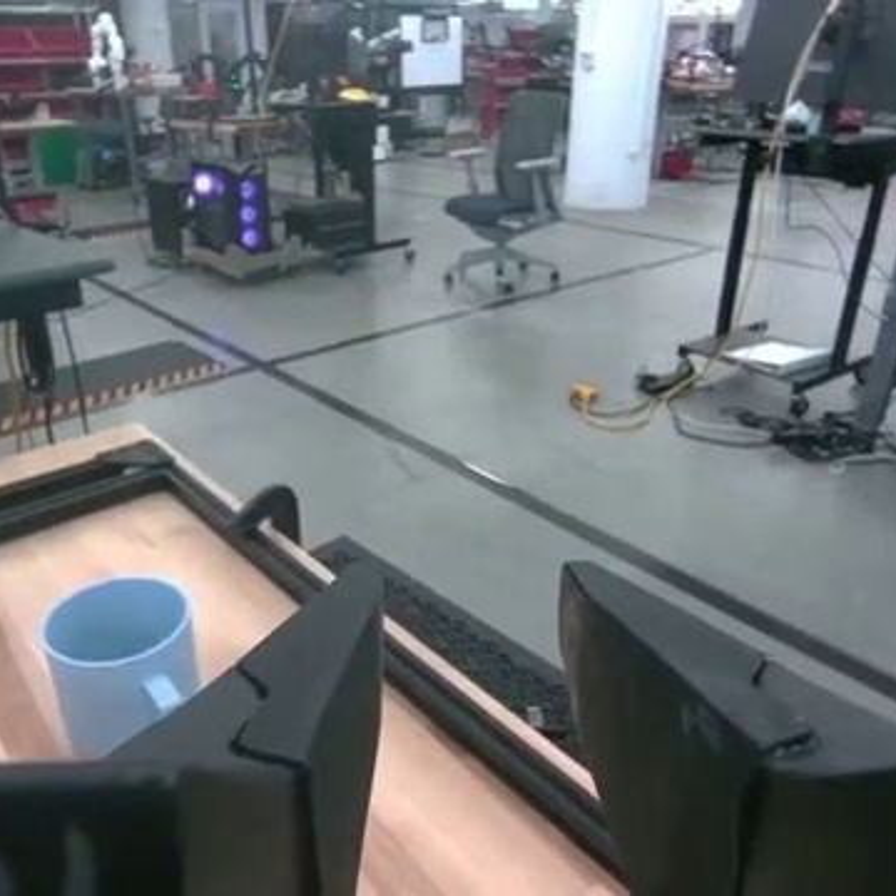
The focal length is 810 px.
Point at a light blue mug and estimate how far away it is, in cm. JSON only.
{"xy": [118, 630], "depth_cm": 51.3}
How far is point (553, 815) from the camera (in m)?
0.45
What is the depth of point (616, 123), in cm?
538.4
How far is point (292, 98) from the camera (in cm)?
457.7
